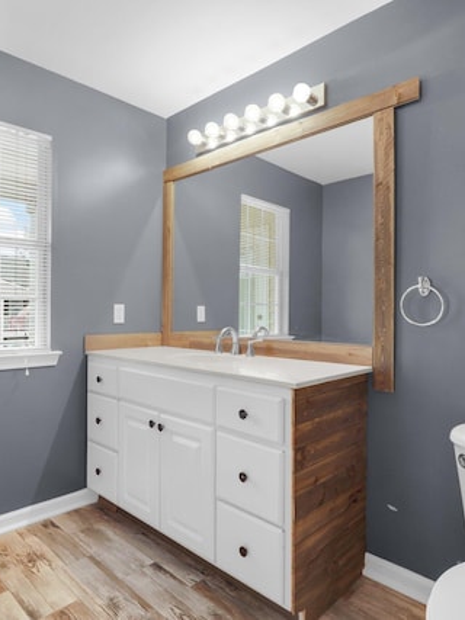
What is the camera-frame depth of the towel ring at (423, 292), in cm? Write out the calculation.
Opposite edges: (404, 321), (438, 289)
Physical size across the view ≈ 17.3 cm
Size in the image = sqrt((438 - 404)^2 + (321 - 289)^2) = 47 px
Focal length ≈ 450 px
Depth = focal length * physical size / size in the image = 450 * 17.3 / 47 = 165.6 cm
